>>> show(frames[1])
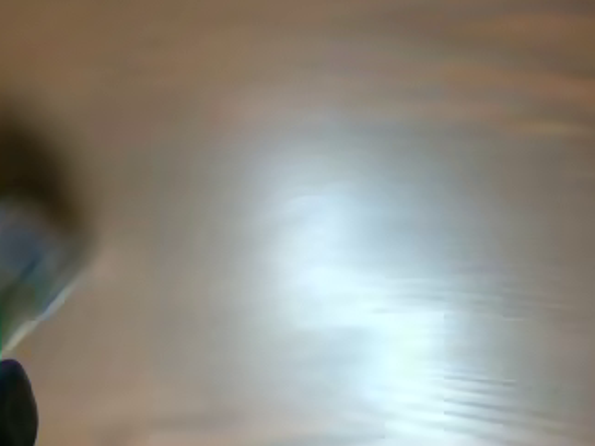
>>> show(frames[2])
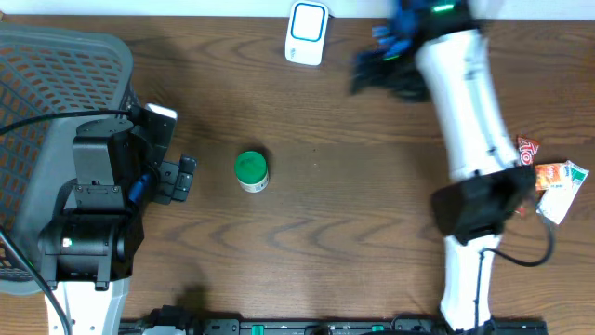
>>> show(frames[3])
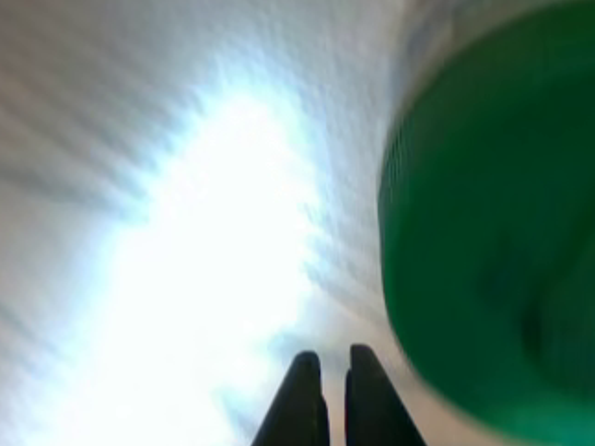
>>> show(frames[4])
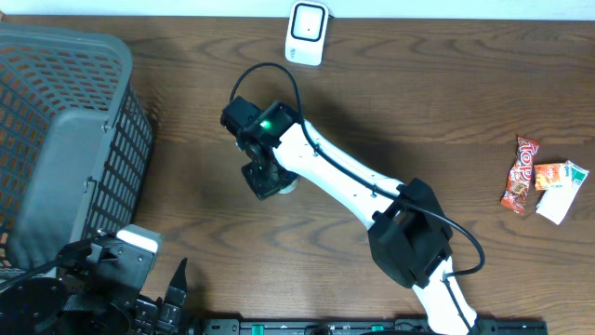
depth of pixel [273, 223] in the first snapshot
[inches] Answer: 12.1
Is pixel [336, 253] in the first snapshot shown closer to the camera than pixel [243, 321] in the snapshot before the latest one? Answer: No
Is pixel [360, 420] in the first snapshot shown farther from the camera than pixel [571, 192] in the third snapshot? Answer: Yes
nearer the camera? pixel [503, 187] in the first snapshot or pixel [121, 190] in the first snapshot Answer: pixel [503, 187] in the first snapshot
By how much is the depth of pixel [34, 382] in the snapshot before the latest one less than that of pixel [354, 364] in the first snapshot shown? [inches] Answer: 4.1
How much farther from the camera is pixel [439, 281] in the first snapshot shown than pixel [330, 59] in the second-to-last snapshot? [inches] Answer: 5.9
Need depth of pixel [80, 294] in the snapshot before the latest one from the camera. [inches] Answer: 8.0
